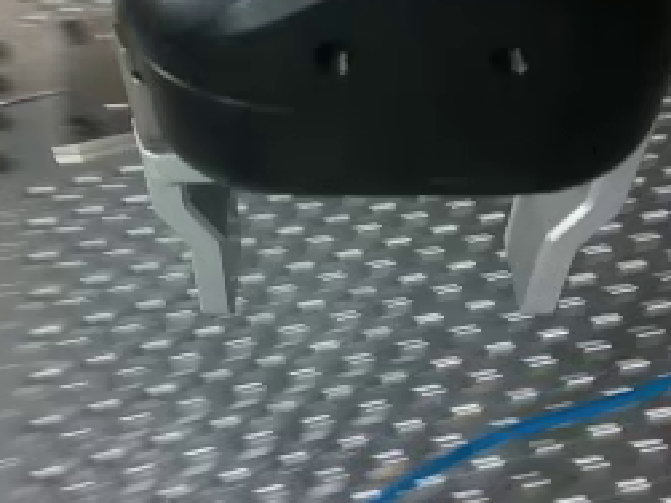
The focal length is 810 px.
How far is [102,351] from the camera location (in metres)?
0.301

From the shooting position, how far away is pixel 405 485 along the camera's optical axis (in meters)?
0.261

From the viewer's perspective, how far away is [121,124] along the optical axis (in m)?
0.379

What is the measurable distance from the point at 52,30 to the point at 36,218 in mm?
141

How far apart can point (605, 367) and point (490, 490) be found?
0.063 metres

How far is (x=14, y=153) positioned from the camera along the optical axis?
0.377 m

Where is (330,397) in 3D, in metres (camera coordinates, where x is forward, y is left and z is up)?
(0.283, 0.002, -0.051)

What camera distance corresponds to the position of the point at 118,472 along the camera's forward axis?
0.883ft

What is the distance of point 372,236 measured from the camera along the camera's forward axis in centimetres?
33.0

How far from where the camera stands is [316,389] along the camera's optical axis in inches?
11.25

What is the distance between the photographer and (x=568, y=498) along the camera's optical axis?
0.255 meters

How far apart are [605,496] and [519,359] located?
0.054m

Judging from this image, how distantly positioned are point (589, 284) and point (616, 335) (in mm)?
23

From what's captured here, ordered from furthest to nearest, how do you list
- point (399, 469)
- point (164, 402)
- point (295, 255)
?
1. point (295, 255)
2. point (164, 402)
3. point (399, 469)

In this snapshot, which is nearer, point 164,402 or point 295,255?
point 164,402

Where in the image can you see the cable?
(570, 413)

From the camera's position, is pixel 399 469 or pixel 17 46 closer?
pixel 399 469

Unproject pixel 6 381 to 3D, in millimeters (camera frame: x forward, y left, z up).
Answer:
(295, 121, -48)
